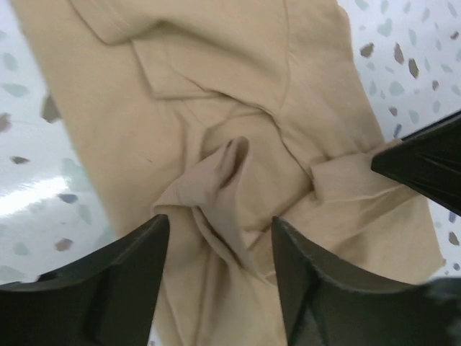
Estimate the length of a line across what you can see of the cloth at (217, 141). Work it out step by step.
Actual span ~ 24.2 cm
Edge pixels: (99, 194), (358, 80)
Span in pixels = sqrt((358 - 99)**2 + (194 - 80)**2) = 283 px
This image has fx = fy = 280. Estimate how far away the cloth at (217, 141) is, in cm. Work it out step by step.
Distance from the camera = focal length * actual span / span in pixels = 280 * 24.2 / 283 = 23.9 cm
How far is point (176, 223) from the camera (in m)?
0.203
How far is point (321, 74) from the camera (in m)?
0.250
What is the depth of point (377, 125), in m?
0.264
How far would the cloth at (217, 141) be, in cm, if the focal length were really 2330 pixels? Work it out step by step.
Distance from the camera = focal length * actual span / span in pixels = 2330 * 24.2 / 283 = 199.2 cm
